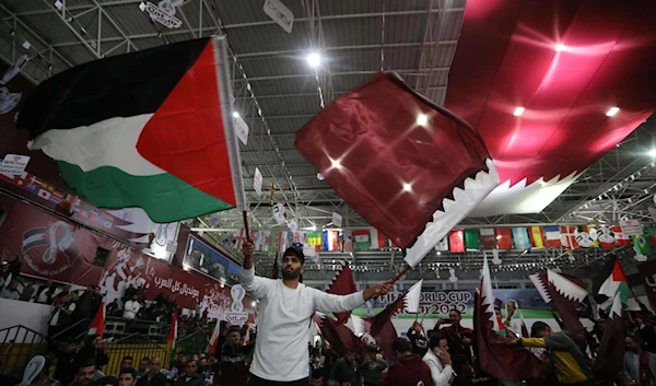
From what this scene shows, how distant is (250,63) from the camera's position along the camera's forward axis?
8891mm

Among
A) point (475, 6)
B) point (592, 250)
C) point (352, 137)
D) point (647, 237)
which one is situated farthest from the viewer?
point (592, 250)

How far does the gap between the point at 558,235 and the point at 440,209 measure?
14217 millimetres

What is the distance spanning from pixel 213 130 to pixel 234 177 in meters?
0.31

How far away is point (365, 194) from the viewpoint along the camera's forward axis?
2.75 m

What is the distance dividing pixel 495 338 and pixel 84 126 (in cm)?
403

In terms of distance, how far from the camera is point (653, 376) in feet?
16.6

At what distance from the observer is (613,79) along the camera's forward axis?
11.6 ft

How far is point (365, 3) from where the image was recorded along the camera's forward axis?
7293mm

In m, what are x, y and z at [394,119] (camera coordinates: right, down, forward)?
(0.48, -0.53, 2.59)

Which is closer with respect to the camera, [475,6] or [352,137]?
[352,137]

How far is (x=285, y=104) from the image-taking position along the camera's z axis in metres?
10.4

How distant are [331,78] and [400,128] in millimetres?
7161

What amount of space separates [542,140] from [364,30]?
513 cm

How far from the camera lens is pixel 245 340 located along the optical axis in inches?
274

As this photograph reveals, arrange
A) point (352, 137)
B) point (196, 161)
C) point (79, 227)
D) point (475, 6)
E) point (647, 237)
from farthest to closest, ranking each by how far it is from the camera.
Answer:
point (647, 237) > point (79, 227) > point (475, 6) > point (352, 137) > point (196, 161)

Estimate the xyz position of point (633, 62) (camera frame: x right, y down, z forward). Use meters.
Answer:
(2.90, -1.23, 3.37)

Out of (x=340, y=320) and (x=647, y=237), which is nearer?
(x=340, y=320)

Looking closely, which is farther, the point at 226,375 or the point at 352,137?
the point at 226,375

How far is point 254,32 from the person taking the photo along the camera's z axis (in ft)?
26.1

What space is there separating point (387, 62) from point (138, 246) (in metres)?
8.70

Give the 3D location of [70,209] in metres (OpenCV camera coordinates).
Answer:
(-5.79, 0.37, 7.98)

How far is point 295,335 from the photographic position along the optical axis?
1.98 m
